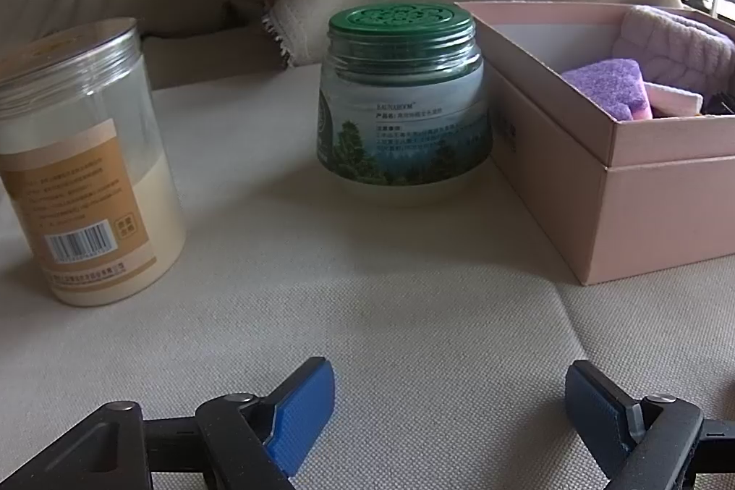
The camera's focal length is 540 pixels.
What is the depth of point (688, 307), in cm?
19.4
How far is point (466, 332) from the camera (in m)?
0.185
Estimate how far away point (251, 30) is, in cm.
78.9
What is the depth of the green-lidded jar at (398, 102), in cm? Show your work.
Real size ~ 7.3 cm
Endpoints: (320, 102), (486, 102)
Size in the image = 486 - 320 = 166 px
Depth = focal length * real size / size in the image = 540 * 7.3 / 166 = 23.7 cm
